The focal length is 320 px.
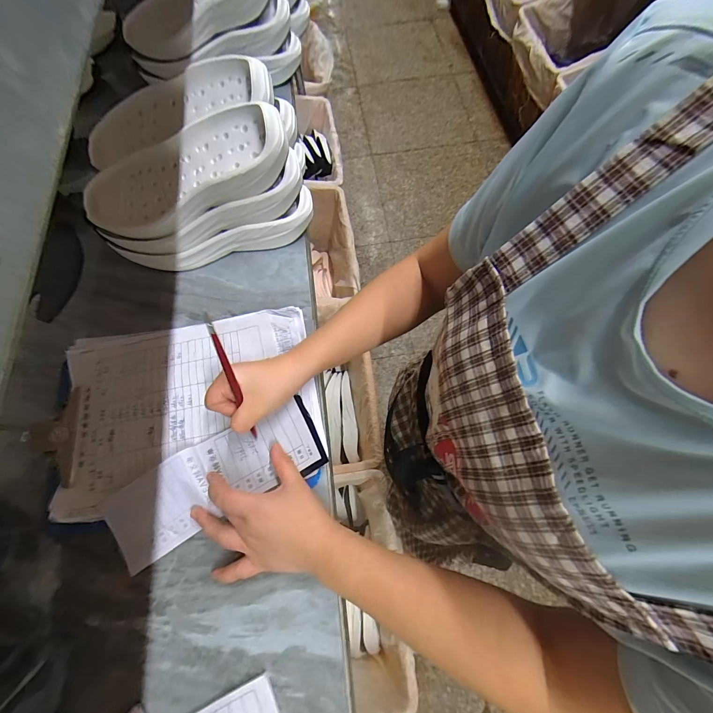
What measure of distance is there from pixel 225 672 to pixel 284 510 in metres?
0.165

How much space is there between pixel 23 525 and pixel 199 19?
79.8cm

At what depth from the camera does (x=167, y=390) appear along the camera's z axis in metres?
0.401

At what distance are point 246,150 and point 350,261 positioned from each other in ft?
2.089

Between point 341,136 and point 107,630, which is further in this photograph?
point 341,136

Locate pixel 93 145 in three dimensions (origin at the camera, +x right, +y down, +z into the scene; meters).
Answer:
(-0.389, -0.312, 0.478)

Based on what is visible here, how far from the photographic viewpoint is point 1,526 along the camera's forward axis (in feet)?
1.143

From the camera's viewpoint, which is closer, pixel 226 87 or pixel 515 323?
pixel 515 323

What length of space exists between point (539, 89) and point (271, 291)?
5.311ft

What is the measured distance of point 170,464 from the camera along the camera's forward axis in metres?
0.356

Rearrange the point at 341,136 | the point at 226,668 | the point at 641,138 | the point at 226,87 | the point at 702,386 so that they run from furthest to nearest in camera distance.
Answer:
1. the point at 341,136
2. the point at 226,87
3. the point at 226,668
4. the point at 641,138
5. the point at 702,386

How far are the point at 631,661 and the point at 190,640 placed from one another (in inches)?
14.35

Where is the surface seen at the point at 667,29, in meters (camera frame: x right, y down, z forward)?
(0.148, -0.156, 0.154)

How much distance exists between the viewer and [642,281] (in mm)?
156

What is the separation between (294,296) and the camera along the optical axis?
46.0 cm

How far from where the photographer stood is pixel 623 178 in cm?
16.8

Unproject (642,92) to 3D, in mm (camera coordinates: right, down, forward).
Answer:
(143, -132, 161)

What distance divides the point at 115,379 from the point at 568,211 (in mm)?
499

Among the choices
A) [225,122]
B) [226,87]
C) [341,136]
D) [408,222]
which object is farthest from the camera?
[341,136]

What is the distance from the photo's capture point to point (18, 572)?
32.5 centimetres

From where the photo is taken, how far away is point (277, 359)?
1.181 feet

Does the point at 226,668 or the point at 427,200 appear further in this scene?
the point at 427,200

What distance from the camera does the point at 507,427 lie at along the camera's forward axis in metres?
0.210
